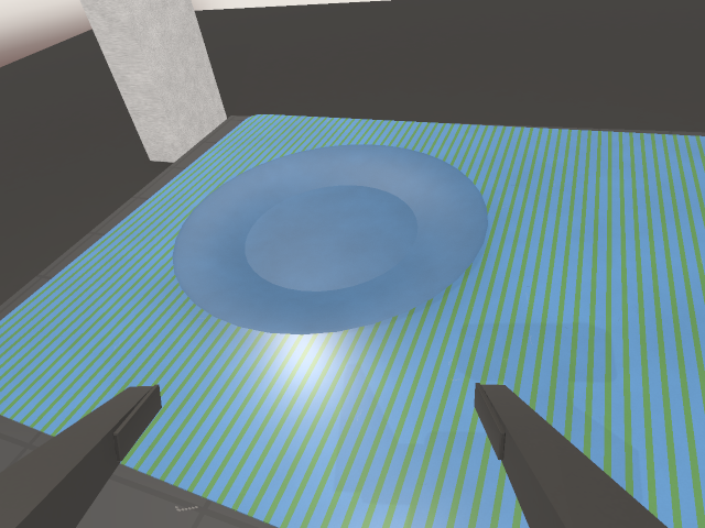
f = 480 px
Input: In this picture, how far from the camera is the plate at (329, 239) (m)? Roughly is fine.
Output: 0.36
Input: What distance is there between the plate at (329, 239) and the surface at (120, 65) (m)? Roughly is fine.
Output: 2.18
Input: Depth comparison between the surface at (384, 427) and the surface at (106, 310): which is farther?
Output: surface at (106, 310)
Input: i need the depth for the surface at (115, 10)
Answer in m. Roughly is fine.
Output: 1.93
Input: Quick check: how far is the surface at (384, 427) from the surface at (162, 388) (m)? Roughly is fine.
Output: 0.13
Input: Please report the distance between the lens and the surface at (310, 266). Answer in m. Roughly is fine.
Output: 0.34
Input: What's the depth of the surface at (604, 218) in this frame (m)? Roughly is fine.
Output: 0.35
